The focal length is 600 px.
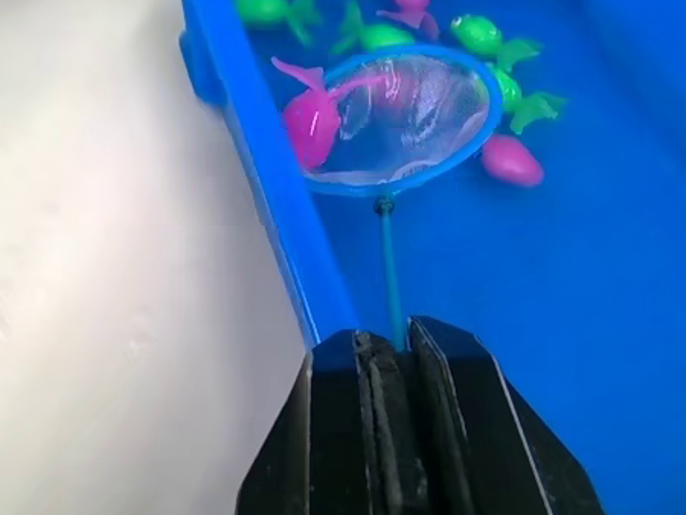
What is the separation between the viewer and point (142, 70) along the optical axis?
27.3 cm

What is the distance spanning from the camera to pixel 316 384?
7.0cm

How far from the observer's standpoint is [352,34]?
0.833 feet

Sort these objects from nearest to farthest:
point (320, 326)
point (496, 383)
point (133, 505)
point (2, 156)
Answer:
point (496, 383) < point (320, 326) < point (133, 505) < point (2, 156)

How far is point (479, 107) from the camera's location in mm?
192

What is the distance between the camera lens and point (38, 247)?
0.722 ft

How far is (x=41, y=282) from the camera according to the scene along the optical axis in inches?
8.35

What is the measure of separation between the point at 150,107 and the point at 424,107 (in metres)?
0.127

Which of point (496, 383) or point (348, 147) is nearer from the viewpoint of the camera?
point (496, 383)

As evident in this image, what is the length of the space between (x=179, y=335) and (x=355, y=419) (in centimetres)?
15.1

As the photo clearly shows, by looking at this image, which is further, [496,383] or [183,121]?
[183,121]

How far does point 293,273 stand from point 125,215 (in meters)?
0.129

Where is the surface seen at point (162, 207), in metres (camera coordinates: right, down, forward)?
(-0.070, -0.019, 0.233)

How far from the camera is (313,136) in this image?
0.204 meters

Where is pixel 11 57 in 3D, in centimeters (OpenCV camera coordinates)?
(-15.0, -9.0, 27.5)

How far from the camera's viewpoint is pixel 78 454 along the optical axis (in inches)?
7.08

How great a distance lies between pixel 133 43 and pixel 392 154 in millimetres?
155

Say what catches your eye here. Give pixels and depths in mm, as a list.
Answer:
- pink fish (311, 121): 205 mm
